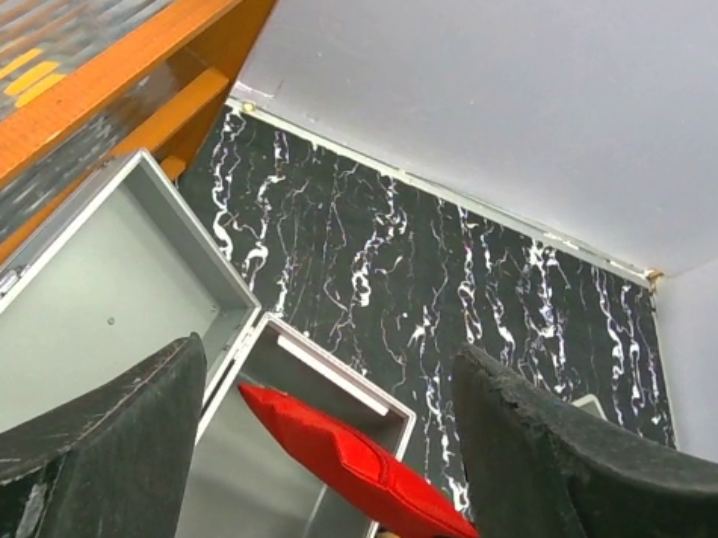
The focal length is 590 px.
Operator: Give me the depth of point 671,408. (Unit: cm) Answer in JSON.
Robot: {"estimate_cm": 89.7}
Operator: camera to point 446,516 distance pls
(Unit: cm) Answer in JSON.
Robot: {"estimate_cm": 32.5}
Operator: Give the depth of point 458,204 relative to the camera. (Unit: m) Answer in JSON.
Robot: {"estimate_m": 0.838}
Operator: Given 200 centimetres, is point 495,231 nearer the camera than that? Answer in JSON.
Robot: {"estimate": true}
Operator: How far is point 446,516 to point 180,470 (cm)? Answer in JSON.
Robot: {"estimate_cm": 23.5}
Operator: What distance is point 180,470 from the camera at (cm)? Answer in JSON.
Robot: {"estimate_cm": 12.6}
